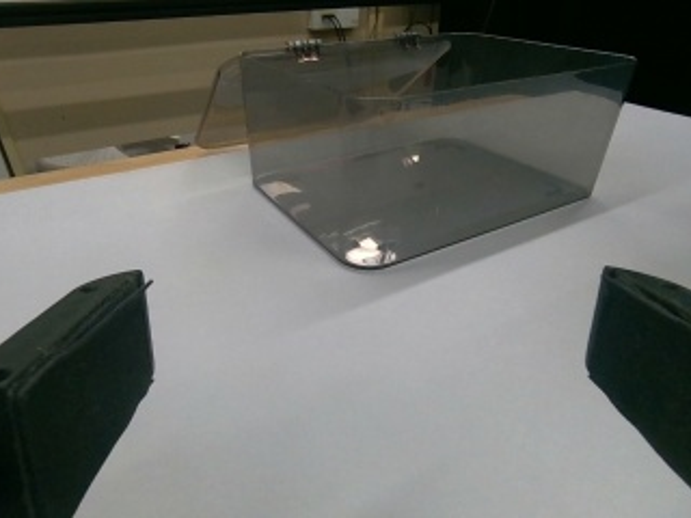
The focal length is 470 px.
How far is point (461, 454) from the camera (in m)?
0.172
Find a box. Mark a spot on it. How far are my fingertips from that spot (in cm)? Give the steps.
Where the fingertips would meet: at (360, 290), depth ≈ 11.4 cm
Box: at (435, 139), depth ≈ 24.8 cm
Forward = object depth − fingertip depth = 24.8 − 11.4 = 13.4 cm
Right of the fingertips ≈ 5.1 cm
Down from the fingertips ≈ -7.1 cm
Distance = √(forward² + right² + down²) = √(13.4² + 5.1² + (-7.1)²) = 16.0 cm
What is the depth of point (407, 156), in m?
0.244
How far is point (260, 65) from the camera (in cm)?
30.3
